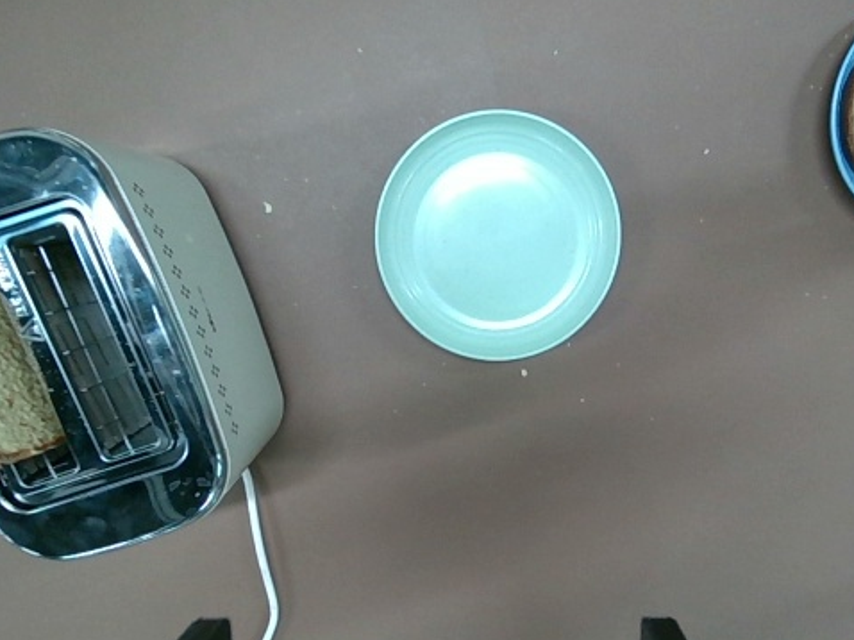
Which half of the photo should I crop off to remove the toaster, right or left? Left
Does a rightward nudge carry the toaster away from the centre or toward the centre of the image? Toward the centre
